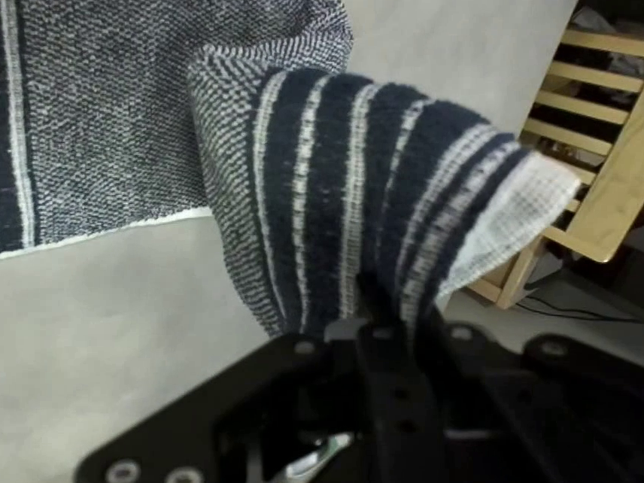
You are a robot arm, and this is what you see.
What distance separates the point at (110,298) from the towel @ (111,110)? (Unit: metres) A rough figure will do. Around 0.14 metres, point to point.
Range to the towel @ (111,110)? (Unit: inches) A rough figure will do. About 12 inches from the camera.
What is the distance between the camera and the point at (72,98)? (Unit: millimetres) Somewhere near 283 millimetres.
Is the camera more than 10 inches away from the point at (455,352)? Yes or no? No.
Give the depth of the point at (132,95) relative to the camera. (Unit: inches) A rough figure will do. Estimated at 12 inches.
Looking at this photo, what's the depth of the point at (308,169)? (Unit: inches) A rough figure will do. About 7 inches.
